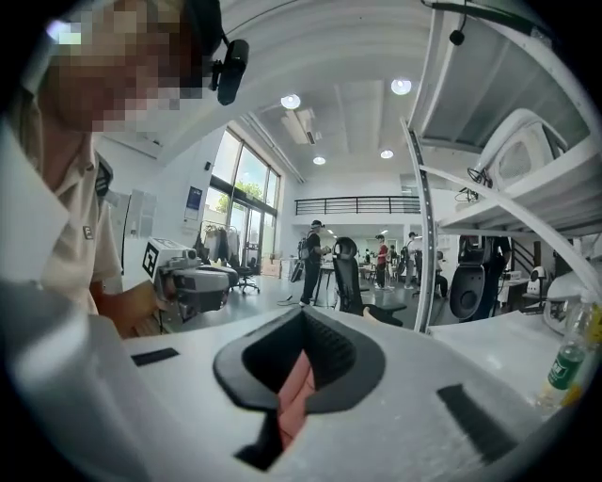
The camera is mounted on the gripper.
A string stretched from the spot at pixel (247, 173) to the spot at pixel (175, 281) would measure 5.11 m.
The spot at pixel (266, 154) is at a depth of 4.87 m.
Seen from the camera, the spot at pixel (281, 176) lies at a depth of 6.39 m.
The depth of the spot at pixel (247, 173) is 4.47 m.
